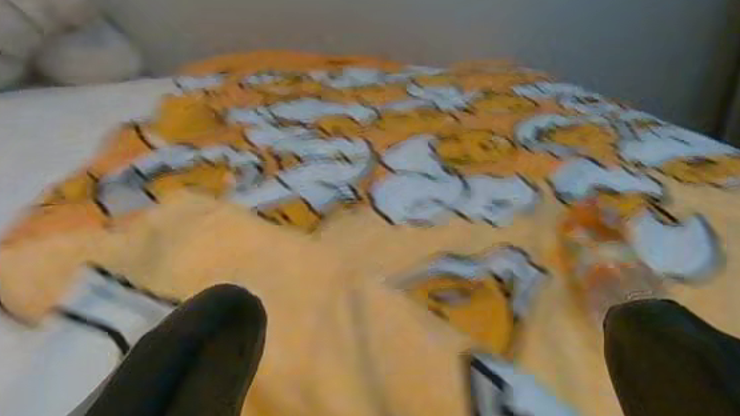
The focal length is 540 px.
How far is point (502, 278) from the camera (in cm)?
40.4
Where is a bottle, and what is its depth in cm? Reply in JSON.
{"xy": [606, 274], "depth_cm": 38.1}
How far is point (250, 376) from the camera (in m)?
0.103
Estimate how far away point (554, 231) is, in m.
0.470
